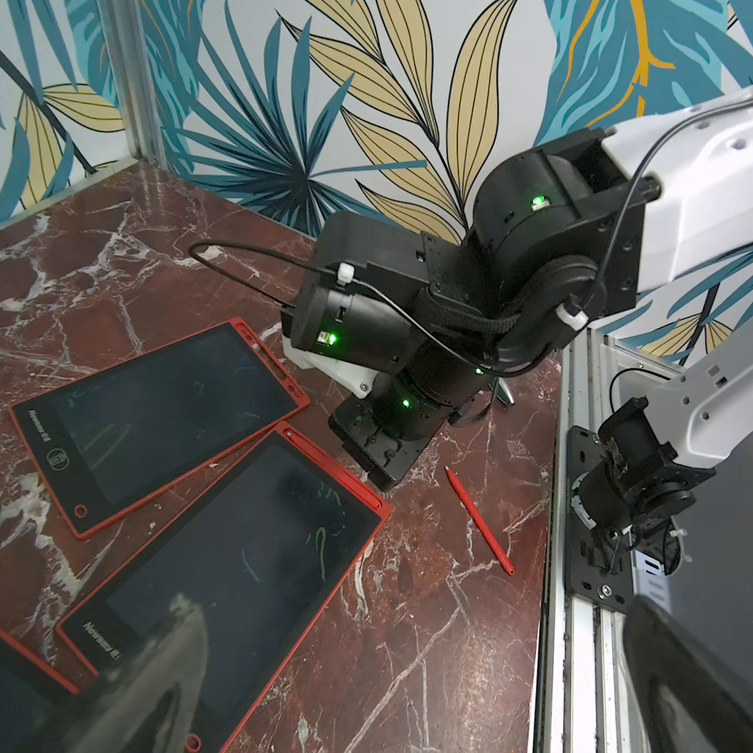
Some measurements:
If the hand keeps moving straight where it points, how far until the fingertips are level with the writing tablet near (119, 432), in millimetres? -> ~263 mm
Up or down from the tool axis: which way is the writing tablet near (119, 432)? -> down
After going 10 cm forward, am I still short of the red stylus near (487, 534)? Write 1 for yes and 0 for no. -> 1
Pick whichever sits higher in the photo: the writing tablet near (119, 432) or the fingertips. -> the writing tablet near (119, 432)
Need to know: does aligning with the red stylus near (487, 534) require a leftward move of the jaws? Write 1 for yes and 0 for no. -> 0
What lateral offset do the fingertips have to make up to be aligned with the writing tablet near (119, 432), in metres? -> 0.272 m left
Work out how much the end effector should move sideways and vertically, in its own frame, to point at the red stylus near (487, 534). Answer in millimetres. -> 76 mm right, 242 mm down
